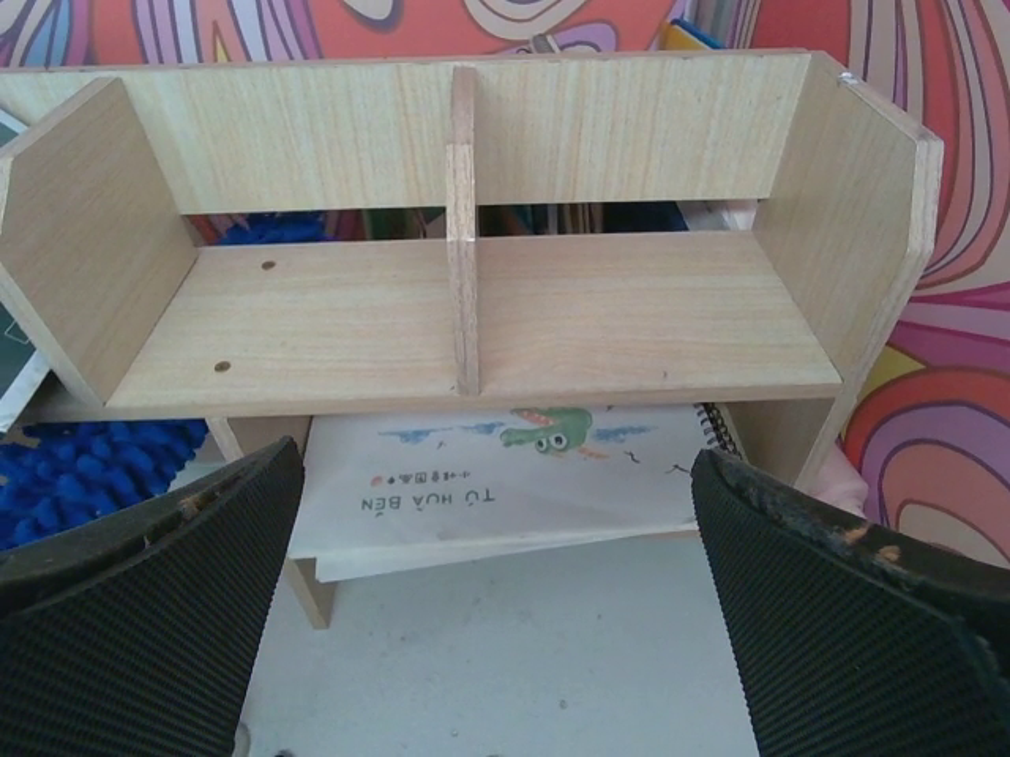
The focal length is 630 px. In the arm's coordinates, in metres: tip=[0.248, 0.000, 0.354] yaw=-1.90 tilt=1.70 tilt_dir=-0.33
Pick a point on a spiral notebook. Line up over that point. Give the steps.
Spiral notebook: pixel (407, 492)
Where the gripper would land: (505, 648)
Gap right in the image ≈ -0.067 m
Gap up in the image ≈ 0.152 m
Image right, in the arm's axes = (cos(yaw), sin(yaw)) = (cos(-1.90), sin(-1.90)) = (-0.323, -0.946)
Image up, in the arm's axes = (-sin(yaw), cos(yaw)) = (0.946, -0.323)
Move = gap right × image right + gap up × image up = -0.067 × (-0.323, -0.946) + 0.152 × (0.946, -0.323) = (0.165, 0.014) m
Goal = tip + move = (0.248, 0.000) + (0.165, 0.014) = (0.413, 0.014) m
Length of the move = √(0.165² + 0.014²) = 0.166 m
Lined up to begin with (within 0.02 m)? 0.166 ≥ 0.02, so no
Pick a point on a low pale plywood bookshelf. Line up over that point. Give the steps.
Low pale plywood bookshelf: pixel (769, 319)
Where the gripper would land: (505, 648)
Gap right in the image ≈ 0.144 m
Gap up in the image ≈ 0.181 m
Image right, in the arm's axes = (cos(yaw), sin(yaw)) = (cos(-1.90), sin(-1.90)) = (-0.323, -0.946)
Image up, in the arm's axes = (-sin(yaw), cos(yaw)) = (0.946, -0.323)
Move = gap right × image right + gap up × image up = 0.144 × (-0.323, -0.946) + 0.181 × (0.946, -0.323) = (0.125, -0.195) m
Goal = tip + move = (0.248, 0.000) + (0.125, -0.195) = (0.373, -0.195) m
Length of the move = √(0.125² + (-0.195)²) = 0.232 m
Lined up to begin with (within 0.02 m)? 0.232 ≥ 0.02, so no
